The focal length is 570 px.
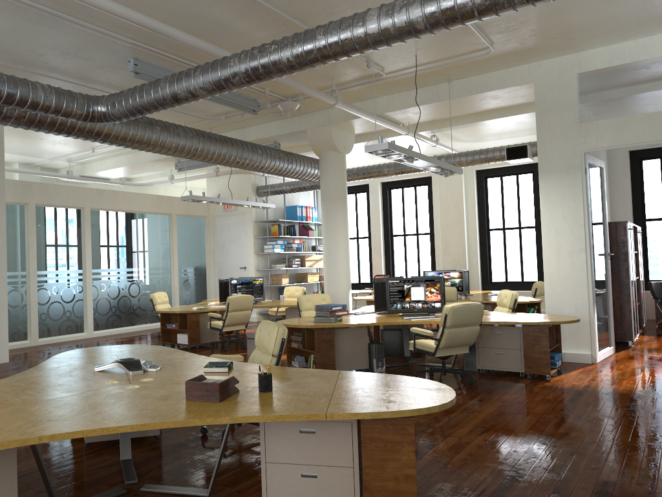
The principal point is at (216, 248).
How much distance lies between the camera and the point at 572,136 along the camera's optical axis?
8262 mm

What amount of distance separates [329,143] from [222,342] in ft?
14.0

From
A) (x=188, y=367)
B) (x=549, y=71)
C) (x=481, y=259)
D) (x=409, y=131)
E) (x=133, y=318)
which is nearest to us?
(x=188, y=367)

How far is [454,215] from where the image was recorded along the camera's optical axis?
15.8 metres

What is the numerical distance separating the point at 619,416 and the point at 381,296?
3536 mm

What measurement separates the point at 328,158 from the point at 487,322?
4.85 meters

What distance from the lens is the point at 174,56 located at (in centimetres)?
775

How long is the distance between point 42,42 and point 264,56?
10.7 feet

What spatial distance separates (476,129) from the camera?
13.0 meters

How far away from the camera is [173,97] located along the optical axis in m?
6.34

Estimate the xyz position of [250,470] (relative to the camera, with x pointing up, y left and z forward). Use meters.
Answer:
(-1.67, -0.26, 4.32)

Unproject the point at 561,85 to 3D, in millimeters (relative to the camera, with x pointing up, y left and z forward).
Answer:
(2379, -5029, 8357)

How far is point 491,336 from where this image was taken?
753 cm

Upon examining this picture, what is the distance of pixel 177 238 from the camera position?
52.0ft

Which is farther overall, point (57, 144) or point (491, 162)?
point (57, 144)

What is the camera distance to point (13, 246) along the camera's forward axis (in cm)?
1198

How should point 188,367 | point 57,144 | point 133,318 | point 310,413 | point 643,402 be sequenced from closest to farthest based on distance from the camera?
point 310,413 < point 188,367 < point 643,402 < point 57,144 < point 133,318

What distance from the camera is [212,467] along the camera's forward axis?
174 inches

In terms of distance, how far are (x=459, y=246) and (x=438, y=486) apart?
12.9 m

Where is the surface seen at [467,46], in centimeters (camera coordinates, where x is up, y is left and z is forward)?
(276, -343, 784)

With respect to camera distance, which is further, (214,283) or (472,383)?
(214,283)

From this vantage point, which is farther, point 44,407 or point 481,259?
point 481,259

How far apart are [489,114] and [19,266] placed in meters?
10.1
